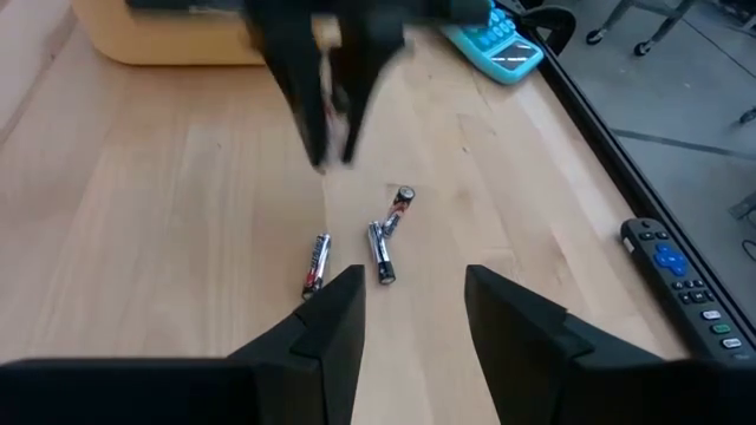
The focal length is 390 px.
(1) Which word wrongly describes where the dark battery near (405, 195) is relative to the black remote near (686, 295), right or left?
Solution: Right
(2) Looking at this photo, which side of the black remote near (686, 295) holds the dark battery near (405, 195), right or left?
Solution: Left
